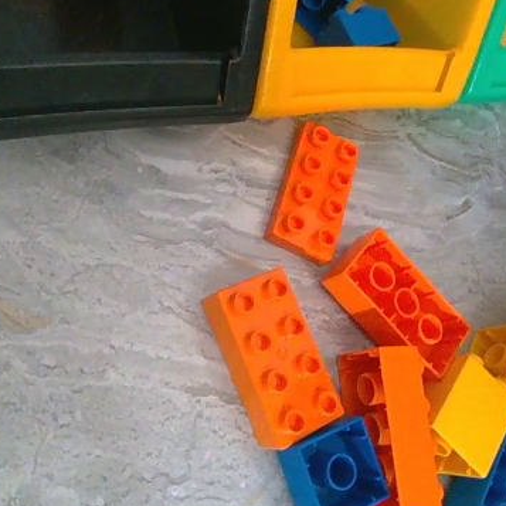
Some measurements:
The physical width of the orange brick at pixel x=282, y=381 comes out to 3.5 centimeters.
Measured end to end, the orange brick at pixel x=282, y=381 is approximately 6.2 centimeters.
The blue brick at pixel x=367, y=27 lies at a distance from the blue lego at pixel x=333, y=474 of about 20.1 centimeters.
